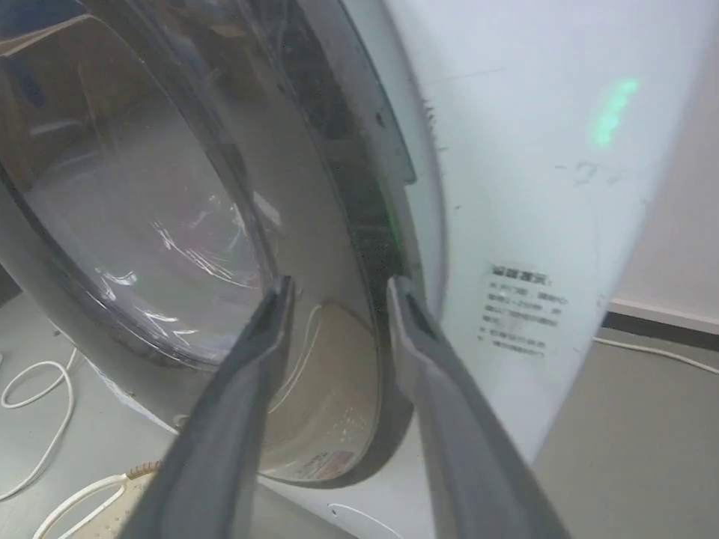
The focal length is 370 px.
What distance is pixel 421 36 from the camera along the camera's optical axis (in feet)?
0.384

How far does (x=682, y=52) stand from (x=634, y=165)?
3.1 centimetres

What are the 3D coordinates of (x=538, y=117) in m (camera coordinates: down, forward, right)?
(-0.047, 0.117, 0.056)

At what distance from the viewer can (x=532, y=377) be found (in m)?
0.178

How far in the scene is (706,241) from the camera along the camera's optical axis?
0.603 metres

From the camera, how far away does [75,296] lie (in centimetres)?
36.0

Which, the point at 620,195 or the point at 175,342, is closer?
the point at 620,195

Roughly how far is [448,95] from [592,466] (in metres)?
0.646

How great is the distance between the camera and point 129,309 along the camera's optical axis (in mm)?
362

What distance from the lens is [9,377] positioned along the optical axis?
2.409 feet

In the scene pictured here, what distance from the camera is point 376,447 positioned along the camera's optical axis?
17.9 centimetres

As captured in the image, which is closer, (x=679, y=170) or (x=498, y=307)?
(x=498, y=307)

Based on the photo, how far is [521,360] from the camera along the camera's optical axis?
6.89 inches

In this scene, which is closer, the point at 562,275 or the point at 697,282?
the point at 562,275

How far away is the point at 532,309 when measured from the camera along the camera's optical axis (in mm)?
157

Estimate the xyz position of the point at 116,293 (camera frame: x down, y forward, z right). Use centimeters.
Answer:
(2.5, 36.0, -25.4)

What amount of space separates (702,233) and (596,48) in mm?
690

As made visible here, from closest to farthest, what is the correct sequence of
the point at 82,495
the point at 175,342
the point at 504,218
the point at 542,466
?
1. the point at 504,218
2. the point at 175,342
3. the point at 82,495
4. the point at 542,466

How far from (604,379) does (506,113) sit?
0.726m

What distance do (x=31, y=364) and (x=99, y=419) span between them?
0.980 ft

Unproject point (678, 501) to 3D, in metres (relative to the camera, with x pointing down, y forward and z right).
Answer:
(0.323, 0.514, 0.444)

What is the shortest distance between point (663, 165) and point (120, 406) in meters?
0.838

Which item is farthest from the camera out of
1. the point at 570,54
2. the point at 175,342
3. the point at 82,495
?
the point at 82,495
